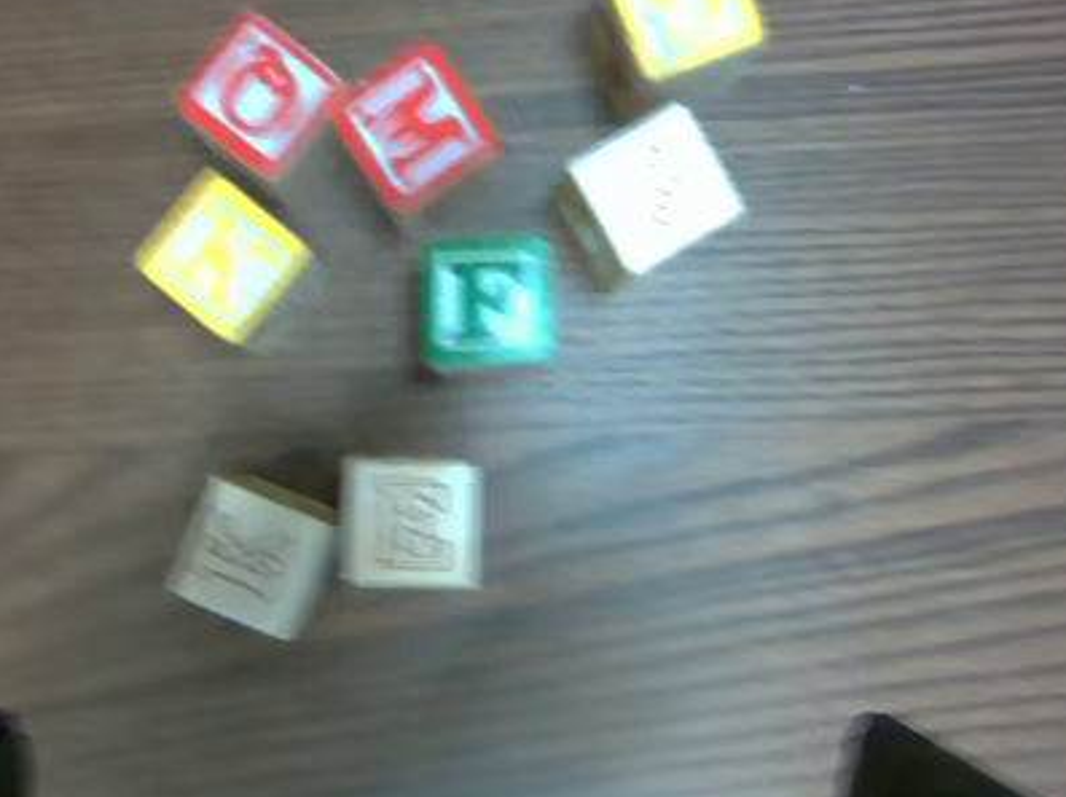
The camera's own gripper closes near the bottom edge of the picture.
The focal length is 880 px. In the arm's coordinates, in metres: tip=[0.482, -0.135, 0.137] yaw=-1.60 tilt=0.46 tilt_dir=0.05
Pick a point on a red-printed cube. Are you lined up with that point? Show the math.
Red-printed cube: pixel (261, 92)
Spot straight below the gripper: (437, 583)
Offset right in the image ≈ -0.041 m
Offset up in the image ≈ 0.119 m
Image right, in the arm's axes = (cos(yaw), sin(yaw)) = (cos(-1.60), sin(-1.60)) = (-0.029, -1.000)
Image up, in the arm's axes = (-sin(yaw), cos(yaw)) = (1.000, -0.029)
Move = offset right * image right + offset up * image up = -0.041 * (-0.029, -1.000) + 0.119 * (1.000, -0.029) = (0.120, 0.038) m
Target = tip + move = (0.482, -0.135) + (0.120, 0.038) = (0.602, -0.097) m
Length of the move = sqrt(0.120^2 + 0.038^2) = 0.126 m
Lined up (within 0.02 m)? 0.126 >= 0.02, so no
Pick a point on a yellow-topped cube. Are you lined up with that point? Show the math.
Yellow-topped cube: pixel (224, 256)
Spot straight below the gripper: (437, 583)
Offset right in the image ≈ -0.050 m
Offset up in the image ≈ 0.081 m
Image right, in the arm's axes = (cos(yaw), sin(yaw)) = (cos(-1.60), sin(-1.60)) = (-0.029, -1.000)
Image up, in the arm's axes = (-sin(yaw), cos(yaw)) = (1.000, -0.029)
Move = offset right * image right + offset up * image up = -0.050 * (-0.029, -1.000) + 0.081 * (1.000, -0.029) = (0.082, 0.048) m
Target = tip + move = (0.482, -0.135) + (0.082, 0.048) = (0.564, -0.087) m
Length of the move = sqrt(0.082^2 + 0.048^2) = 0.095 m
Lined up (within 0.02 m)? 0.095 >= 0.02, so no
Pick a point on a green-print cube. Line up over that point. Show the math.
Green-print cube: pixel (487, 275)
Spot straight below the gripper: (437, 583)
Offset right in the image ≈ 0.012 m
Offset up in the image ≈ 0.076 m
Image right, in the arm's axes = (cos(yaw), sin(yaw)) = (cos(-1.60), sin(-1.60)) = (-0.029, -1.000)
Image up, in the arm's axes = (-sin(yaw), cos(yaw)) = (1.000, -0.029)
Move = offset right * image right + offset up * image up = 0.012 * (-0.029, -1.000) + 0.076 * (1.000, -0.029) = (0.076, -0.014) m
Target = tip + move = (0.482, -0.135) + (0.076, -0.014) = (0.558, -0.149) m
Length of the move = sqrt(0.076^2 + (-0.014)^2) = 0.077 m
Lined up before moving (within 0.02 m)? 0.077 >= 0.02, so no
